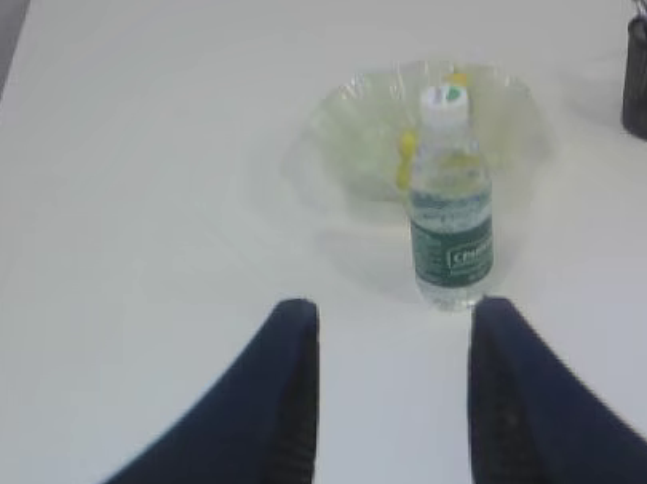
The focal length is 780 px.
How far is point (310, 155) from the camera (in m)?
0.72
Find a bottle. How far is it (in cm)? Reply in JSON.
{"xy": [449, 184], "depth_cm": 47.6}
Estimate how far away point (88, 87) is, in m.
0.88
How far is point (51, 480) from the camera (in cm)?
47.2
